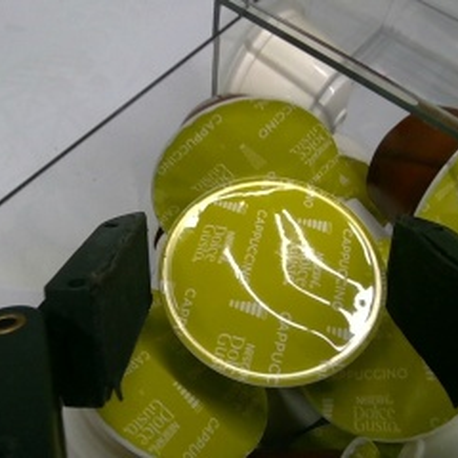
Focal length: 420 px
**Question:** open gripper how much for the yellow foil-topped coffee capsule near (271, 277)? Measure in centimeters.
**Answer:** around 4.6 centimeters

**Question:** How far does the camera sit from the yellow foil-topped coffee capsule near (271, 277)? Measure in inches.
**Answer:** around 3.4 inches

